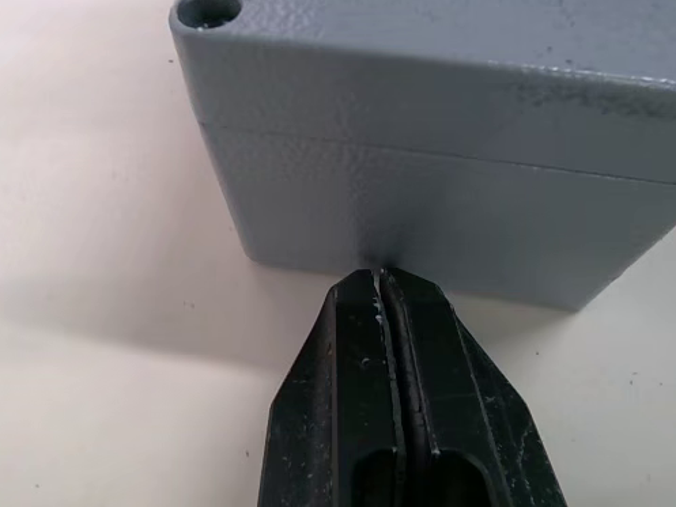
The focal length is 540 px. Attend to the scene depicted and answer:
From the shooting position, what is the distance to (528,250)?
0.269 feet

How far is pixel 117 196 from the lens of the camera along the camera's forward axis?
121 mm

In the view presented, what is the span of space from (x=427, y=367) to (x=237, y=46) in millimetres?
44

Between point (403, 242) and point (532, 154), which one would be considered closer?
point (532, 154)

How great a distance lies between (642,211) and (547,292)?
1.12 inches

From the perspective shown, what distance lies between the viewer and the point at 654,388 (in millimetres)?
100

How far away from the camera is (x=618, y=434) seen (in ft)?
0.32

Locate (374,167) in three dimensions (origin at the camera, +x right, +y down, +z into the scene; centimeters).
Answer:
(0.5, -1.1, 7.2)

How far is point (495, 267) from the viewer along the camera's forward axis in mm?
89

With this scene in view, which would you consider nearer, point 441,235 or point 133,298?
point 441,235

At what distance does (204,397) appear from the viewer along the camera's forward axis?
100mm

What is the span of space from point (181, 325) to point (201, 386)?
0.01 metres

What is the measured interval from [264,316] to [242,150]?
0.04 meters

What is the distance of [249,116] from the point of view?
0.223 ft

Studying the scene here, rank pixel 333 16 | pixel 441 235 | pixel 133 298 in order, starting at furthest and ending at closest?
1. pixel 133 298
2. pixel 441 235
3. pixel 333 16

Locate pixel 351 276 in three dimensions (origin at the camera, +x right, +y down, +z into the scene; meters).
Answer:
(0.002, 0.004, 0.091)

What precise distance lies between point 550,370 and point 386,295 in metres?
0.04

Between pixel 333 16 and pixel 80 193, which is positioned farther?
pixel 80 193

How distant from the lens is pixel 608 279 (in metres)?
0.09

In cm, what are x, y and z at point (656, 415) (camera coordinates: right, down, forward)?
(5.8, 2.9, 9.8)

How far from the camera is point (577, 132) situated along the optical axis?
0.201 ft

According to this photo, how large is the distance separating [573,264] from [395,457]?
0.04 metres

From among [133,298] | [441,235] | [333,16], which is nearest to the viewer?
[333,16]
